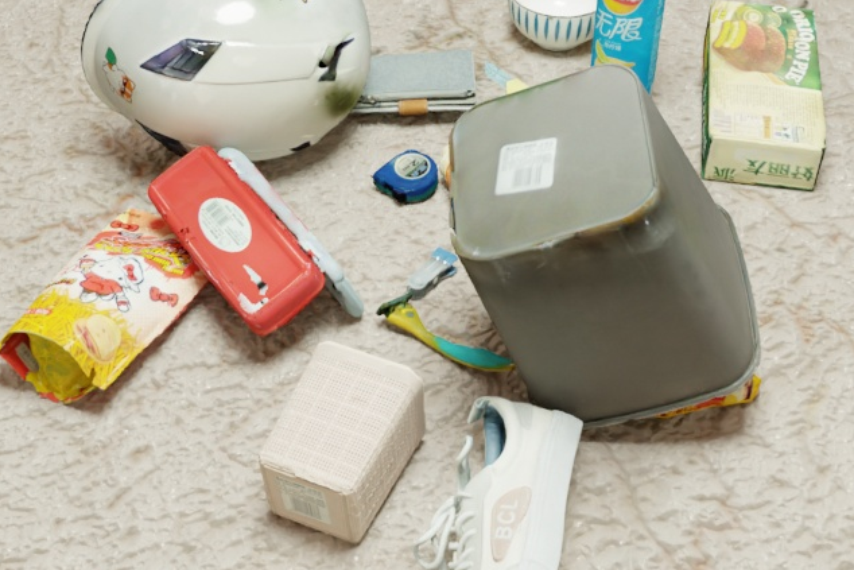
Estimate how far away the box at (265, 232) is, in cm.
108.5
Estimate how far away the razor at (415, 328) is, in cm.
104.2
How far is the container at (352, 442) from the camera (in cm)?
92.7
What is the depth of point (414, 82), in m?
1.272
